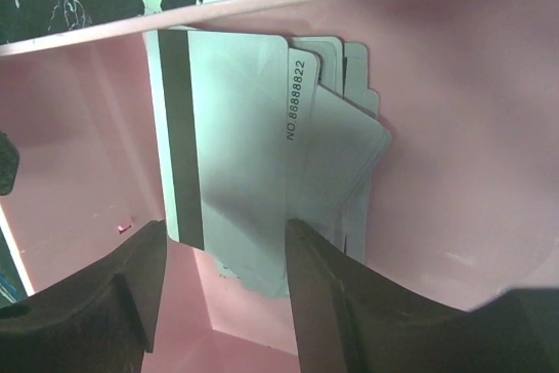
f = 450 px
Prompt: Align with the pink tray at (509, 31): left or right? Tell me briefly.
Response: Measured against the claw, the pink tray at (509, 31) lies right.

